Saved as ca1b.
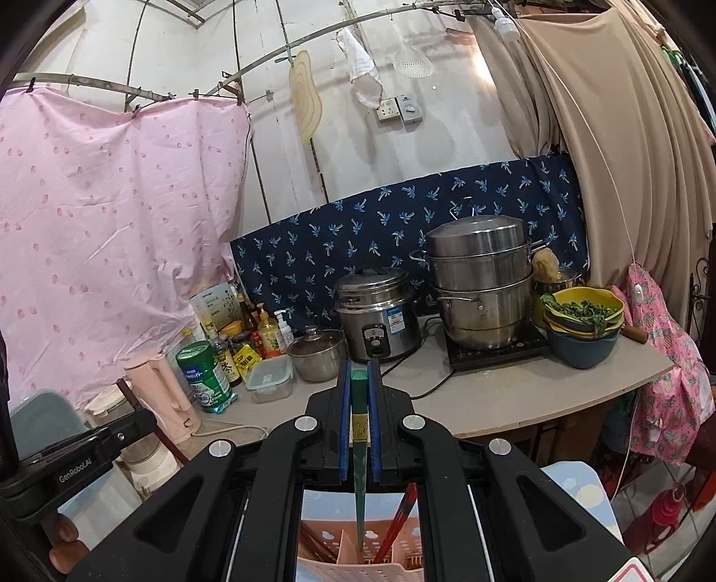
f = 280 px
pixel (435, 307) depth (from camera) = 106.7 centimetres
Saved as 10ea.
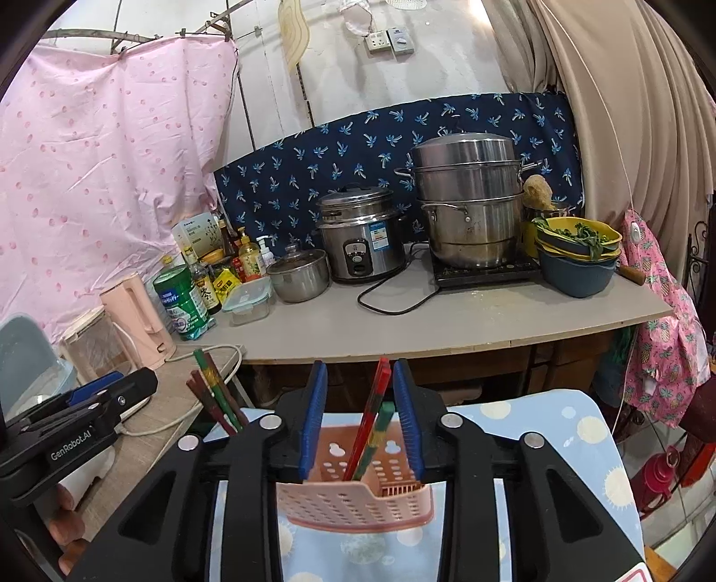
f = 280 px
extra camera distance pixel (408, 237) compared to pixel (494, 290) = 39.4 centimetres
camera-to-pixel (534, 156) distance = 72.7 centimetres
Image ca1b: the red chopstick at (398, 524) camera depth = 22.5 centimetres
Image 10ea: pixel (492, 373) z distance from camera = 63.1 centimetres
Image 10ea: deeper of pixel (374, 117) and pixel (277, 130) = Pixel (277, 130)
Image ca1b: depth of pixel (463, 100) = 86.6 centimetres
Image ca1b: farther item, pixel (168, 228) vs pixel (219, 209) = Pixel (219, 209)
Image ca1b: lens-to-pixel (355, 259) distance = 104.5 centimetres
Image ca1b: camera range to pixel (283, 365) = 84.5 centimetres
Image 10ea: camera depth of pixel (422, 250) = 100.0 centimetres
